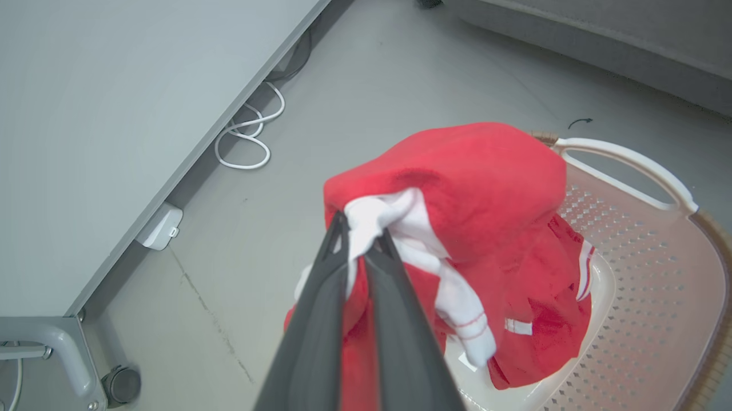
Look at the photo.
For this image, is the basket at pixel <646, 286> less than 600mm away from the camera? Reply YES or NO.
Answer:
YES
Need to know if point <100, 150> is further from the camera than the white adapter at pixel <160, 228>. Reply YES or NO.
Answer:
NO
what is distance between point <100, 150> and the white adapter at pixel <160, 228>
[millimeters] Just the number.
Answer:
196
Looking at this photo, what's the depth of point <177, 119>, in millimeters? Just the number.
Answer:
478
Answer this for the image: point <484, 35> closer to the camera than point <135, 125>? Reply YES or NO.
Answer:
NO
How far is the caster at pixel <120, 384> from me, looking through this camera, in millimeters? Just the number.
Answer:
456
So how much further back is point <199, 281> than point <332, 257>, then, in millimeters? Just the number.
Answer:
441
